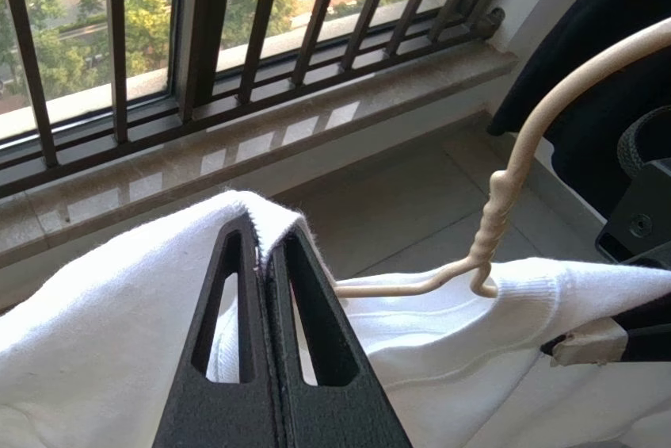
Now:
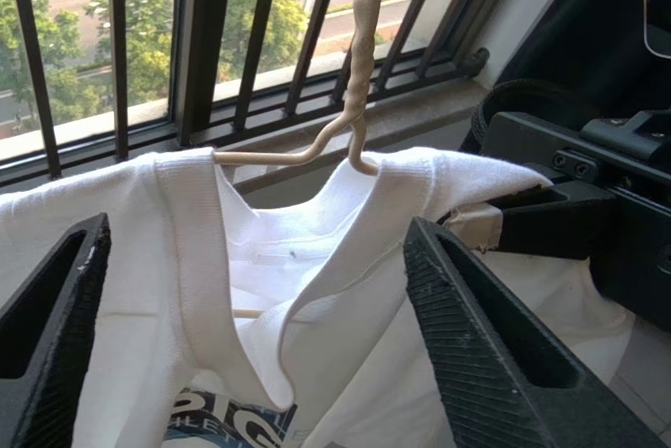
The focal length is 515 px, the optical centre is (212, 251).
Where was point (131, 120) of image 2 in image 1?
[130, 95]
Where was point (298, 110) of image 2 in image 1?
[306, 80]
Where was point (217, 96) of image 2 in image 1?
[220, 65]
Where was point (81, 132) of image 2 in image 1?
[75, 108]
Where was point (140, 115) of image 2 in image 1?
[137, 88]
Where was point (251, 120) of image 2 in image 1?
[257, 92]
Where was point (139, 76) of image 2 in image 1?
[136, 46]
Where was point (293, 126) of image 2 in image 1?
[300, 97]
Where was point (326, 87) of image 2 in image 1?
[336, 54]
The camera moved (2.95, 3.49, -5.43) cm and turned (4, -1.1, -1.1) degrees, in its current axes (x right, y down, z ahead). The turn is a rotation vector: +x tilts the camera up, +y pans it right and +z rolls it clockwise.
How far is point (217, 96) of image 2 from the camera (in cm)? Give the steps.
Match in image 1: (220, 65)
Lens distortion: small
Without the rotation = (220, 65) rotated by (-4, 1.1, 1.1) degrees = (233, 105)
Parallax in x = 233 - 217 = 16 px
Pixels from centre = 233 - 212 = 21 px
Depth = (focal length · move right - pixels from centre · move ahead) / parallax = (515 · 2.95 - 21 · (-5.43)) / 16 = (1519.25 - (-114.03)) / 16 = 1633.28 / 16 = 102.1 cm
